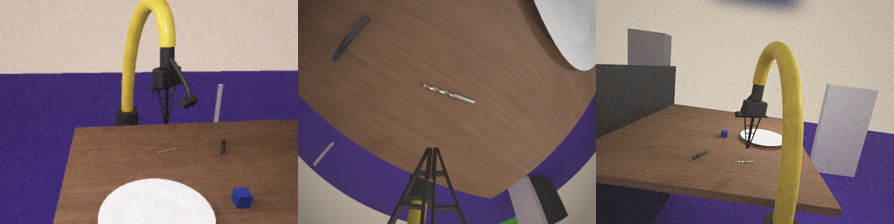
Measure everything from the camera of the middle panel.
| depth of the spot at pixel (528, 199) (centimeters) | 128.4 |
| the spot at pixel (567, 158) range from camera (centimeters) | 158.5 |
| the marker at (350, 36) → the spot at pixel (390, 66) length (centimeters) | 8.2 |
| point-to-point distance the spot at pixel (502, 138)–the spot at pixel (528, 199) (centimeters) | 197.4 |
